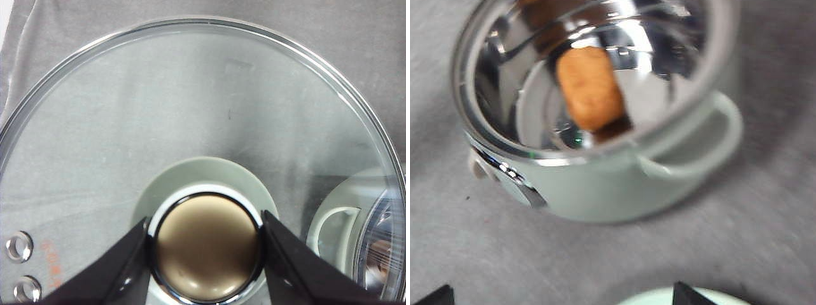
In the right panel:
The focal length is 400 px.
[INFO] the orange-brown potato at <590, 85> span across (meters): 0.05
[INFO] the orange-brown potato at <590, 85> long side (meters): 0.08
[INFO] lens-to-orange-brown potato at <590, 85> distance (meters): 0.34
